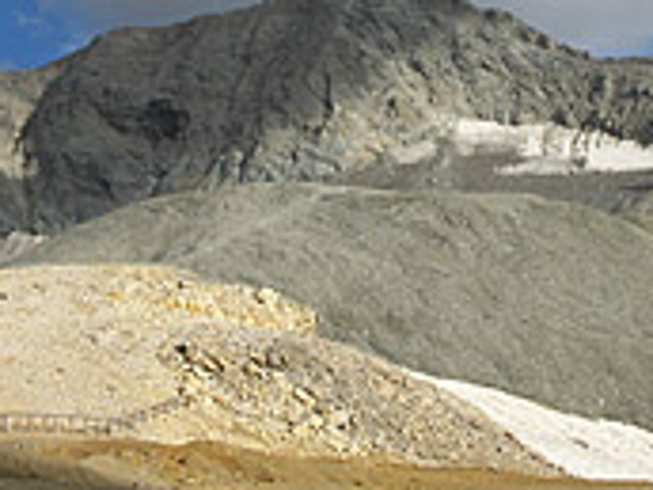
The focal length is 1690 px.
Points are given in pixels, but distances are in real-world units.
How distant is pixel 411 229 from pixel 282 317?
10854 millimetres

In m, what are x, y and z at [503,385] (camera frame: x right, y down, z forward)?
(4.71, 3.74, 44.89)

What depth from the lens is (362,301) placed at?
49098 millimetres

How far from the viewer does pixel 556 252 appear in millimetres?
55813

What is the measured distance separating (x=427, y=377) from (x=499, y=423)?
4366 mm

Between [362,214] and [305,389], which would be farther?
[362,214]

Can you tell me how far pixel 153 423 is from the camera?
31811mm

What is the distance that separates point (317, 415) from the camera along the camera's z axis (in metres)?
34.9

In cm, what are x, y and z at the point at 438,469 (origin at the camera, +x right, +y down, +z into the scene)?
(225, 447, 3375)

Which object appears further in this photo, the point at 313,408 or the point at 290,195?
the point at 290,195

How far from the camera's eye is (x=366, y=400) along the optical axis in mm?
35927

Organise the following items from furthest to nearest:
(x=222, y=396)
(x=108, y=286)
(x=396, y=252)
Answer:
1. (x=396, y=252)
2. (x=108, y=286)
3. (x=222, y=396)

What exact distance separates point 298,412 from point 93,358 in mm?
4512

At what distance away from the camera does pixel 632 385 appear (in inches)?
1805

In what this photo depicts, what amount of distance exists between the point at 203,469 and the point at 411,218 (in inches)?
1250

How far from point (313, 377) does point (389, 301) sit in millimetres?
13606

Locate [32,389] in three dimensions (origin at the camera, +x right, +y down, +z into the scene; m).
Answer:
(-5.67, 2.80, 33.49)

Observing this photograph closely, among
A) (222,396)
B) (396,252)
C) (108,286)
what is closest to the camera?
(222,396)

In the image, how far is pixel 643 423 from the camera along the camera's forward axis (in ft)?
144

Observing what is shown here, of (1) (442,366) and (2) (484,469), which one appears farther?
(1) (442,366)

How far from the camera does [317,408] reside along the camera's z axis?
35.1 meters

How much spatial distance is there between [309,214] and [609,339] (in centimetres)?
1271

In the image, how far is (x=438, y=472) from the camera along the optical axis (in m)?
33.0
